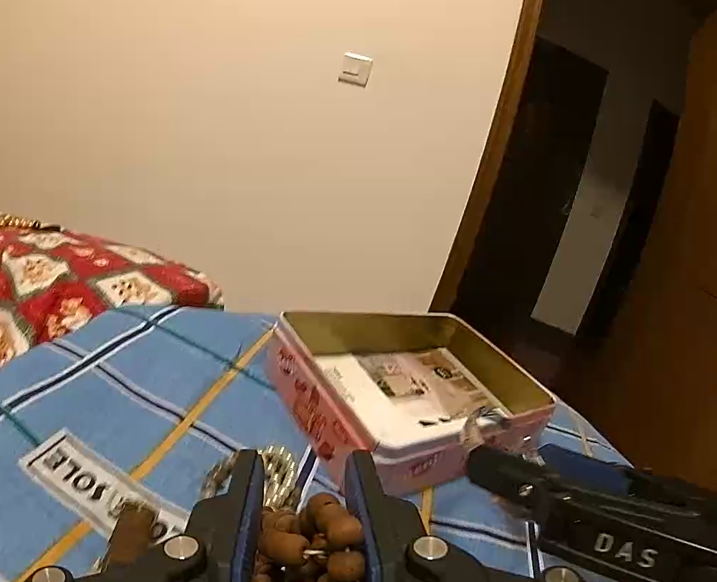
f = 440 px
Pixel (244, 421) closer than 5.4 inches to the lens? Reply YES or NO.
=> NO.
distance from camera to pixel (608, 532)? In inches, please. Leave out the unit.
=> 4.1
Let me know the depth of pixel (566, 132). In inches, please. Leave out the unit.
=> 106.1
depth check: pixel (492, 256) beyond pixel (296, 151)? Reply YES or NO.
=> YES.
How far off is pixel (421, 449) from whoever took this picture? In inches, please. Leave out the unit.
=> 9.5
